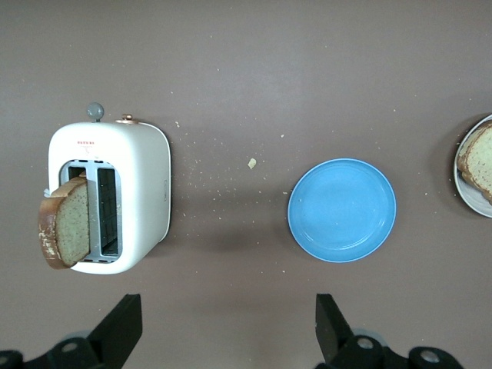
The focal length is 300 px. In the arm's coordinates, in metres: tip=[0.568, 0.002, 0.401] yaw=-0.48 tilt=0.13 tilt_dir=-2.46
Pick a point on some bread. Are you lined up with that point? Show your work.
Bread: pixel (64, 211)
Where the gripper would land: (254, 175)
Offset right in the image ≈ -0.228 m
Offset up in the image ≈ -0.005 m
Image right, in the arm's axes = (cos(yaw), sin(yaw)) = (cos(-0.48), sin(-0.48)) = (0.887, -0.462)
Image up, in the arm's axes = (-sin(yaw), cos(yaw)) = (0.462, 0.887)
Move = offset right × image right + offset up × image up = -0.228 × (0.887, -0.462) + (-0.005) × (0.462, 0.887) = (-0.205, 0.101) m
Goal = tip + move = (0.568, 0.002) + (-0.205, 0.101) = (0.363, 0.103) m
Length of the move = √((-0.205)² + 0.101²) = 0.229 m
Lined up (within 0.02 m)? 0.229 ≥ 0.02, so no
